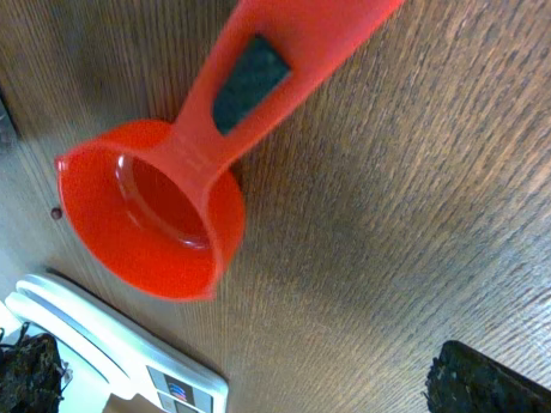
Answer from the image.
Where does the scoop sit, left or right, with respect to the gripper? Answer: left
gap between jaw tips and the scale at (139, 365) (metres)? Answer: 0.238 metres
0.14 metres forward along the gripper axis — would that still leave it short of the scoop? Answer: no
